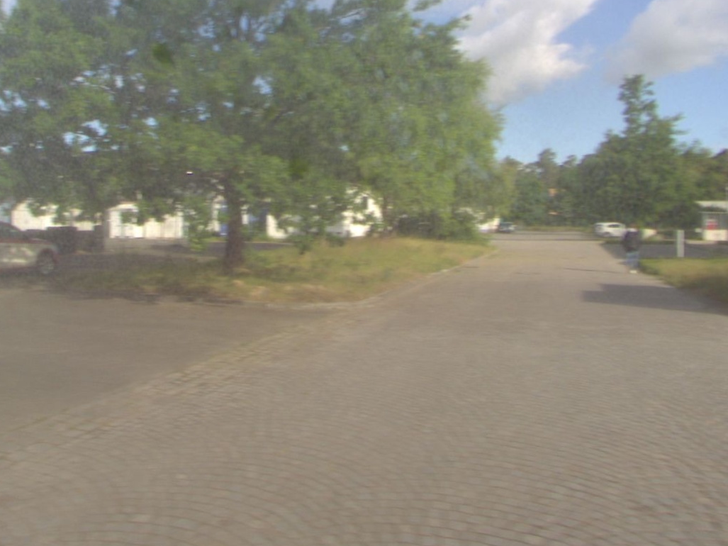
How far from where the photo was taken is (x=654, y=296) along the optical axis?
1612cm

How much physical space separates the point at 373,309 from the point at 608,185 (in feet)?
195

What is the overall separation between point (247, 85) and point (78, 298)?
16.9ft

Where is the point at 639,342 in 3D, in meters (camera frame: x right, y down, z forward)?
(3.44, 0.84, 9.72)

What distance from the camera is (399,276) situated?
17.9 meters

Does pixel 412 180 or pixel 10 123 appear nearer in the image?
pixel 10 123

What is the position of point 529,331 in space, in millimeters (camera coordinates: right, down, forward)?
(2299, 790, 10644)

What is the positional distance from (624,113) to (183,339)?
64480 mm

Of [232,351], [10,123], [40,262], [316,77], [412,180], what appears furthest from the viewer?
[412,180]

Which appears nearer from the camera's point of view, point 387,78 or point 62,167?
point 387,78

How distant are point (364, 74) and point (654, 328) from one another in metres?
6.32

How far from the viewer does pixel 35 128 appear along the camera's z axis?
11412 mm

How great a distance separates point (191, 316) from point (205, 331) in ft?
5.07

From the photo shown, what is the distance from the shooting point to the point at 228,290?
13.5 metres

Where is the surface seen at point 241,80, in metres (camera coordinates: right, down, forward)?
(-2.47, -3.74, 13.70)

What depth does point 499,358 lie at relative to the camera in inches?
333

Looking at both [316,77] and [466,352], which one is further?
[316,77]

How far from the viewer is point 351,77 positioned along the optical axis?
13325 mm

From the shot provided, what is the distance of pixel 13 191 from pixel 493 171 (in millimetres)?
29587

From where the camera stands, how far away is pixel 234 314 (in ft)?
38.2

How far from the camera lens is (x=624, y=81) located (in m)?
64.3

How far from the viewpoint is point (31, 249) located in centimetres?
1697

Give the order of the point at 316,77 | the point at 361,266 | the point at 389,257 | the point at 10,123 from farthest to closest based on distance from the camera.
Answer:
the point at 389,257
the point at 361,266
the point at 10,123
the point at 316,77
